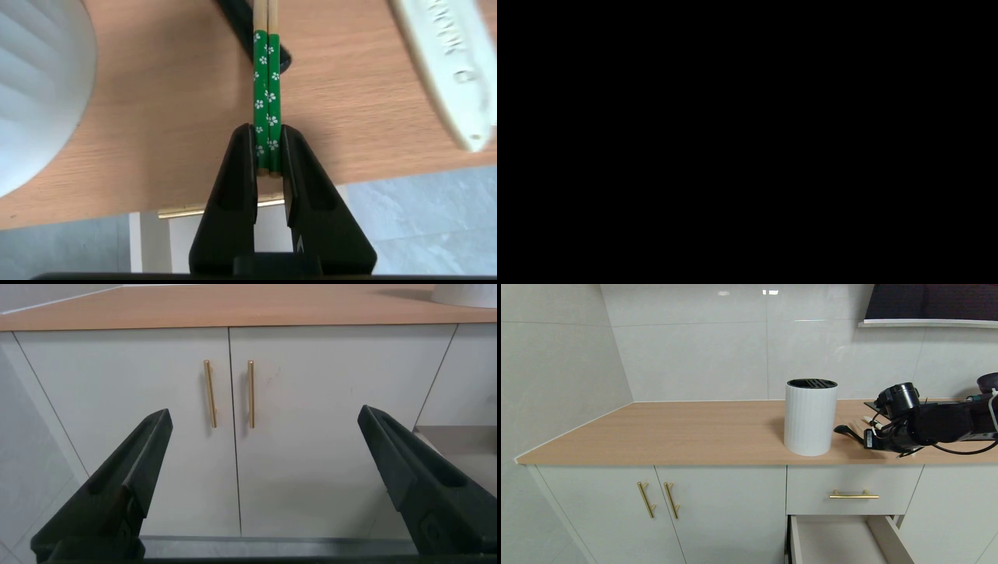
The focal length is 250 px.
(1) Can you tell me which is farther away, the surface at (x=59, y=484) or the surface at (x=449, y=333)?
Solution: I'd go with the surface at (x=59, y=484).
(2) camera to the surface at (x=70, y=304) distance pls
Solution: 56.8 centimeters, roughly.
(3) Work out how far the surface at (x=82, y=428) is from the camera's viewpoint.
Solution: About 57.2 centimeters.
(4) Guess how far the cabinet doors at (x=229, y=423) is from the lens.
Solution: The depth is 55.9 centimeters.
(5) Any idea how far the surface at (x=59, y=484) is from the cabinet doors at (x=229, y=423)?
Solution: approx 45.6 centimeters
